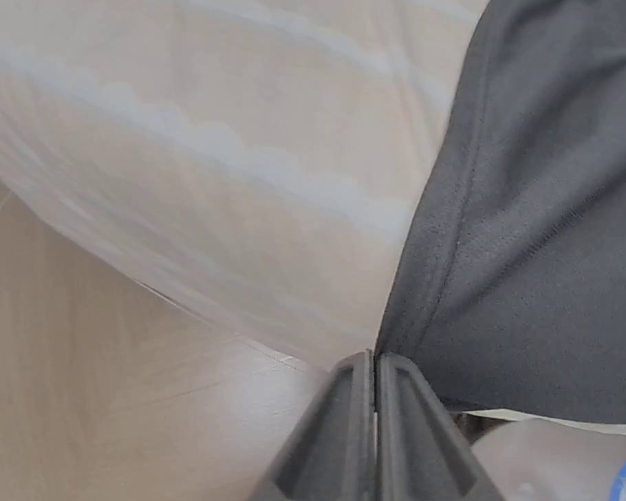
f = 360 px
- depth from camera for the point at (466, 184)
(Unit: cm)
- 12.7cm
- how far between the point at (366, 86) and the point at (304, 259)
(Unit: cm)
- 8.3cm
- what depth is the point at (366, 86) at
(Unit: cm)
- 15.1cm
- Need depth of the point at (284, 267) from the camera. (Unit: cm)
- 16.0cm
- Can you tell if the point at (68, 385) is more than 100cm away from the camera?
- Nope
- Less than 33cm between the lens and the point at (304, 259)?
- Yep
